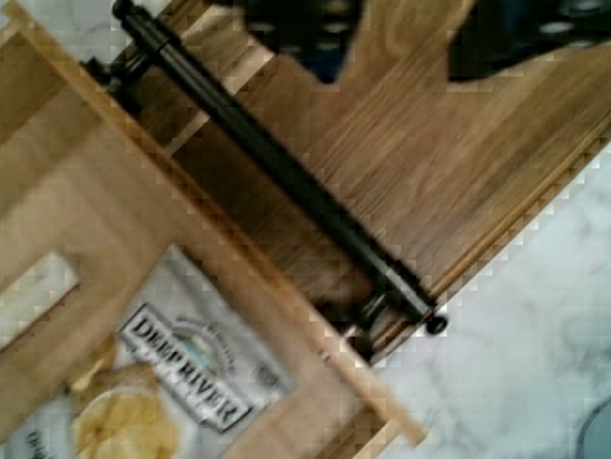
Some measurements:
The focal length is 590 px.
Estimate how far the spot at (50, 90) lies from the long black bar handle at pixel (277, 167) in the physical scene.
around 192 mm
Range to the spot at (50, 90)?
around 432 mm
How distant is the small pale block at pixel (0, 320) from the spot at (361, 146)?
around 283 mm
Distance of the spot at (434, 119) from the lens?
around 445 mm
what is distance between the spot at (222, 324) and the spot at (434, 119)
around 217 mm
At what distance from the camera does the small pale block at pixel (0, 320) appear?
around 392 mm
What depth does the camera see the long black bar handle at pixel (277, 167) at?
around 376 mm
